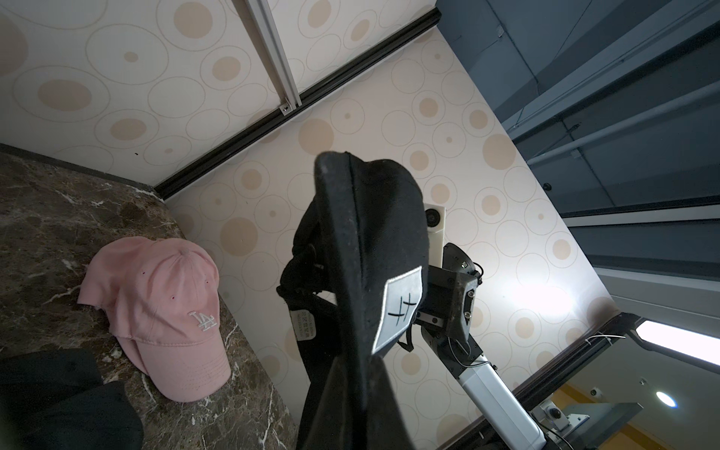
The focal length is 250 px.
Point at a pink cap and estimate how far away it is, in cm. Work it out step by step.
Location: (151, 282)
Edge pixels: (111, 243), (230, 374)
Size in the image = sqrt((230 - 111)**2 + (374 - 243)**2) = 177 px
True size ~ 27.8 cm
Depth = focal length * true size / size in the image = 250 * 27.8 / 177 = 39.3 cm
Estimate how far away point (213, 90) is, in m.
0.54
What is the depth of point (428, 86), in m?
0.77
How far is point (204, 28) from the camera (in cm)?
42.6
